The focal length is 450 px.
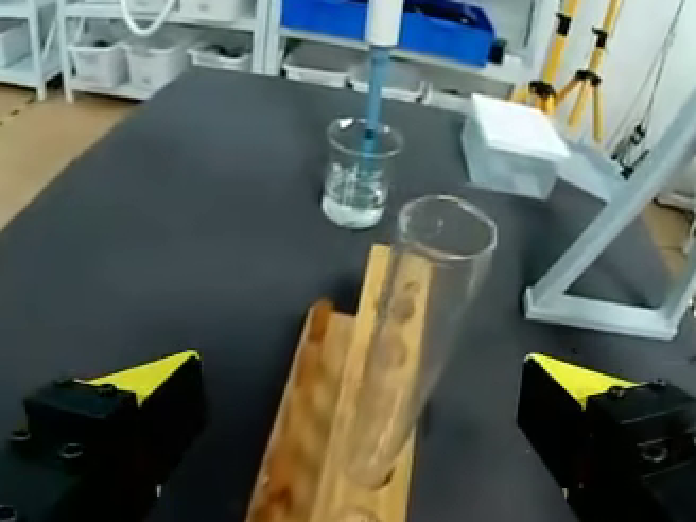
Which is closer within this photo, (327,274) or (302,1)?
(327,274)

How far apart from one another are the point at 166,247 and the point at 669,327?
0.460m

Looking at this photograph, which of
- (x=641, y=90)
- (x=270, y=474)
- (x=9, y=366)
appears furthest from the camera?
(x=641, y=90)

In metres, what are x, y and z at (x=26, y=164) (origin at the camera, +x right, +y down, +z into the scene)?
(-1.445, -0.376, 1.593)

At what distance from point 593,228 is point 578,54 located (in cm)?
213.7

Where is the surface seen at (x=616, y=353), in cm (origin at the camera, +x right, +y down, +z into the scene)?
(22.8, 8.7, 33.2)

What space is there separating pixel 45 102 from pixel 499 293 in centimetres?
261.2

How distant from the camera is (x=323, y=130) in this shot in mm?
540

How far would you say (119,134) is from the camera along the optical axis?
47.0 centimetres

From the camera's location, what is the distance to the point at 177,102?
545mm

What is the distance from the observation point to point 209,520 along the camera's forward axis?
210mm

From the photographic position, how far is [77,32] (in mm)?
1906

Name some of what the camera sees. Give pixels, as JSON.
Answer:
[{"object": "clear glass test tube", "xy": [412, 342]}]

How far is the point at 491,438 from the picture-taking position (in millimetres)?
270

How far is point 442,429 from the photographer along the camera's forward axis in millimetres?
273

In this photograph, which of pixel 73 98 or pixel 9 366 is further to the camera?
pixel 73 98

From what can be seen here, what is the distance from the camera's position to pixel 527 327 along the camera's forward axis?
34.7 cm

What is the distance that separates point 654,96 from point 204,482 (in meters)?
2.694
